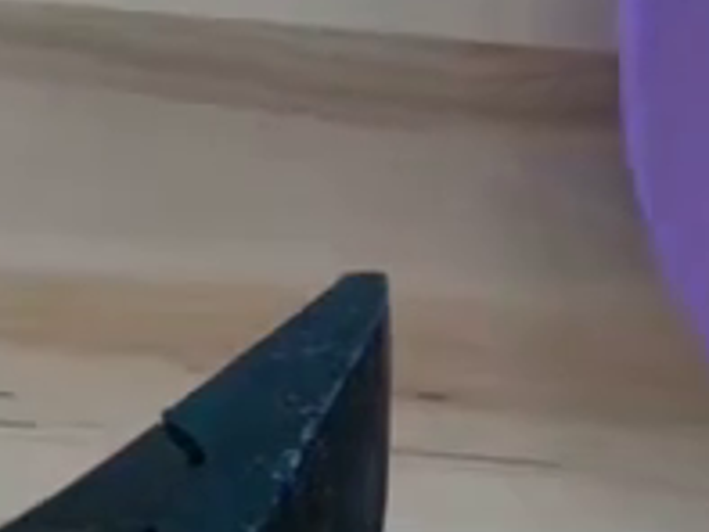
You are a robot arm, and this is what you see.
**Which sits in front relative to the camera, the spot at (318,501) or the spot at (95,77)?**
The spot at (318,501) is closer.

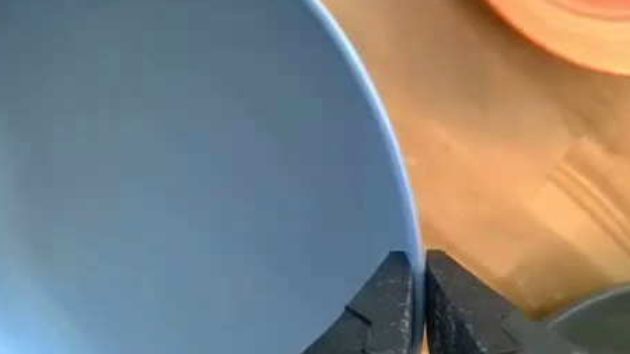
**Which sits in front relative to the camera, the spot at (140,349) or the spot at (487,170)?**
The spot at (140,349) is closer.

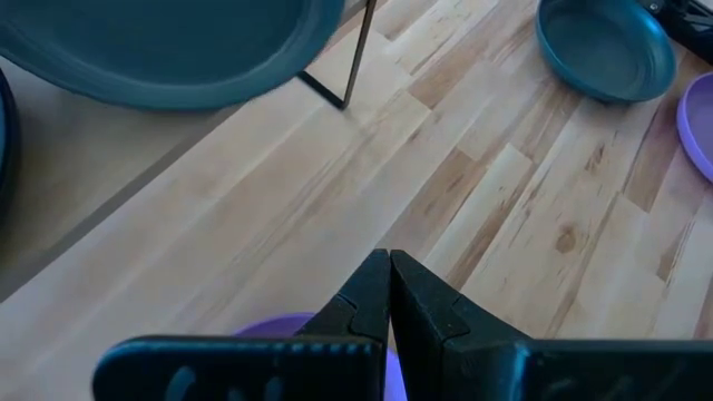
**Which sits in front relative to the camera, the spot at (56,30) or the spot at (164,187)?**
The spot at (56,30) is closer.

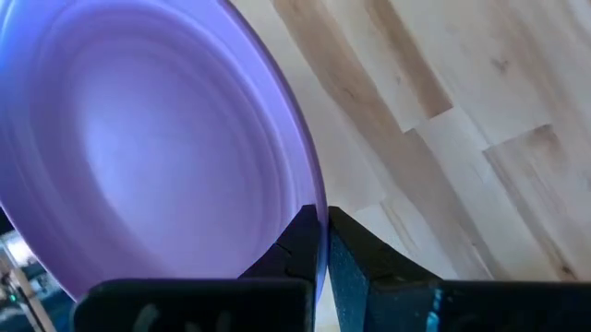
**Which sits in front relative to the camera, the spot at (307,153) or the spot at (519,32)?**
The spot at (307,153) is closer.

